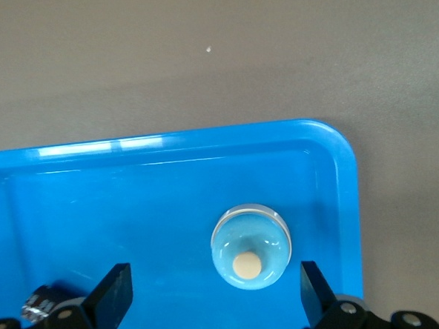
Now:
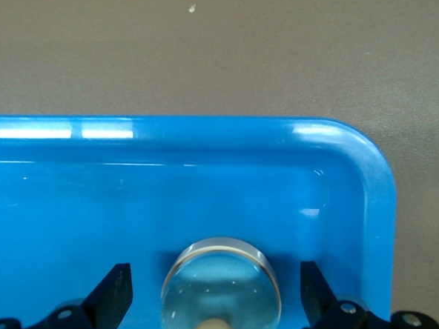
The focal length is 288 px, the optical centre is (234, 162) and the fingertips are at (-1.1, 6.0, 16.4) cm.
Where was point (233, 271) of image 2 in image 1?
[256, 223]
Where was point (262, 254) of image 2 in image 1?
[274, 210]
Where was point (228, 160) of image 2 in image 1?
[244, 151]
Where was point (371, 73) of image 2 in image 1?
[339, 78]
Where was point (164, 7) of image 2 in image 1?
[189, 50]
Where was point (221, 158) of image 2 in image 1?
[238, 151]
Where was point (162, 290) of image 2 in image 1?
[211, 241]
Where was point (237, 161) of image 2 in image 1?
[250, 151]
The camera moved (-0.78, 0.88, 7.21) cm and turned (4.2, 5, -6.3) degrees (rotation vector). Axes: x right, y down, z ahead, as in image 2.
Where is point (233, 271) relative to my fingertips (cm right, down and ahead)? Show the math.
Match in image 1: (256, 223)
Lens distortion: small
With the camera's turn undone = (256, 223) rotated by (-4.2, -5, 6.3) degrees = (223, 246)
Parallax in y = 246 - 271 = -25 px
Pixels from centre = 246 - 162 = 84 px
Depth = (focal length * move down - pixels from centre * move ahead) / parallax = (288 * 0.88 - 84 * 7.21) / (-25) = (253.44 - 605.64) / (-25) = -352.2 / (-25) = 14.1 cm
Right of the camera = (x - centre x) * depth / focal length = (233 - 234) * 14.1 / 288 = 0.0 cm
Down from the camera = (y - centre y) * depth / focal length = (271 - 162) * 14.1 / 288 = 5.3 cm
Offset = (right, down, depth) - fingertips = (0.0, 5.3, 14.1) - (-1.1, 6.0, 16.4) = (1.1, -0.7, -2.3) cm
Would the fingertips close on that exact spot? yes
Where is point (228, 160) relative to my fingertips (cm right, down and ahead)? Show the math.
Match in image 1: (244, 151)
Lens distortion: small
With the camera's turn undone = (244, 151) rotated by (-4.2, -5, 6.3) degrees = (219, 172)
Parallax in y = 172 - 160 = 12 px
Pixels from centre = 172 - 162 = 10 px
Depth = (focal length * move down - pixels from centre * move ahead) / parallax = (288 * 0.88 - 10 * 7.21) / 12 = (253.44 - 72.1) / 12 = 181.34 / 12 = 15.1 cm
Right of the camera = (x - centre x) * depth / focal length = (228 - 234) * 15.1 / 288 = -0.3 cm
Down from the camera = (y - centre y) * depth / focal length = (160 - 162) * 15.1 / 288 = -0.1 cm
Offset = (right, down, depth) - fingertips = (-0.3, -0.1, 15.1) - (-1.1, 6.0, 16.4) = (0.8, -6.1, -1.3) cm
Would the fingertips close on that exact spot? no
